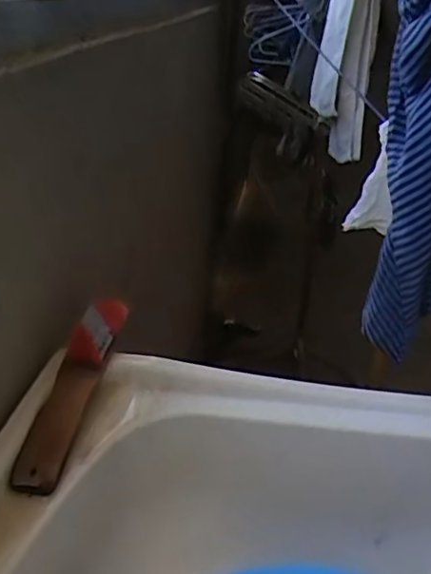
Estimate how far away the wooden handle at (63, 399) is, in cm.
53.7
